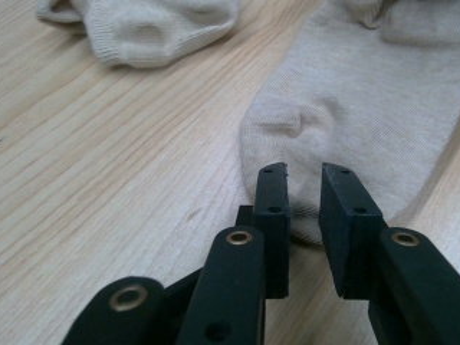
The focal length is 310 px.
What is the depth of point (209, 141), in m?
0.13
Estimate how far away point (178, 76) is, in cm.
14.8
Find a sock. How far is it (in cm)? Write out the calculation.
Pixel: (357, 107)
Opposite edges: (284, 61), (446, 142)
Apparent size = √((446 - 284)² + (142 - 61)²) = 181 px
Real size ≈ 7.6 cm
Distance = focal length · real size / apparent size = 310 · 7.6 / 181 = 13.0 cm
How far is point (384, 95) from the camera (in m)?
0.12
